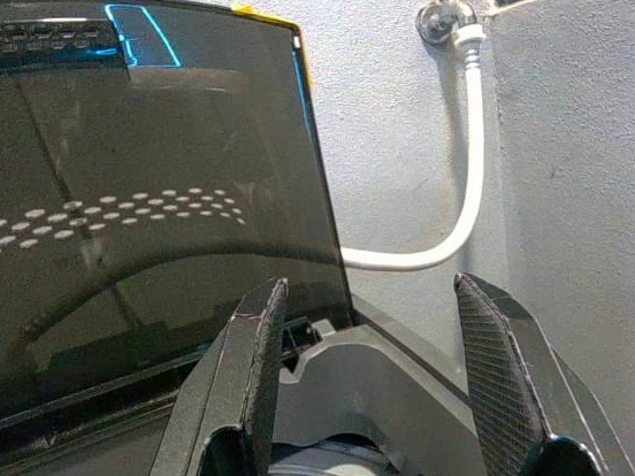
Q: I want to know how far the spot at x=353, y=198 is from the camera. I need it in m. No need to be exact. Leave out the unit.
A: 0.61
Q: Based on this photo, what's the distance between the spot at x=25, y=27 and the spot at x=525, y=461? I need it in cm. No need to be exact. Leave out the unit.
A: 36
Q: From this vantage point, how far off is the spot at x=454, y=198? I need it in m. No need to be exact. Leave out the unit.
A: 0.67
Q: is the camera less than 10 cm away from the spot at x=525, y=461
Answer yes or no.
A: Yes.
